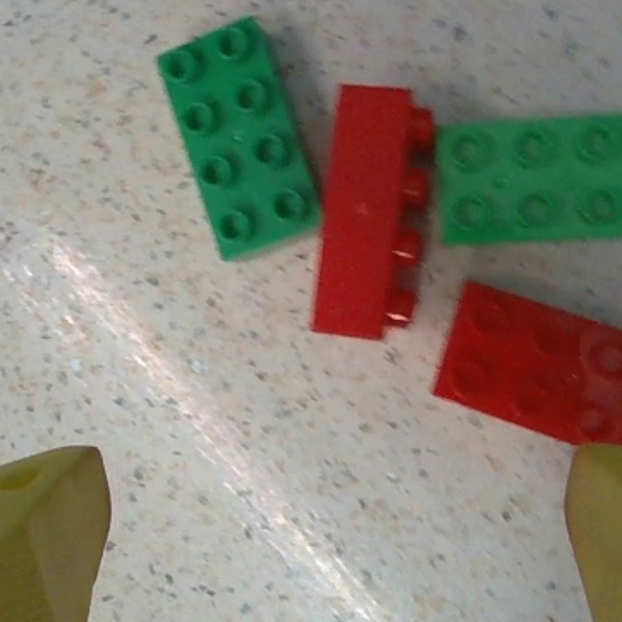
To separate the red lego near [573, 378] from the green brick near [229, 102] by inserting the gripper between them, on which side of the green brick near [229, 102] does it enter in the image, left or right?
Right.
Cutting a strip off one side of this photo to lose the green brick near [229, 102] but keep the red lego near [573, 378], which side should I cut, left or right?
Left.
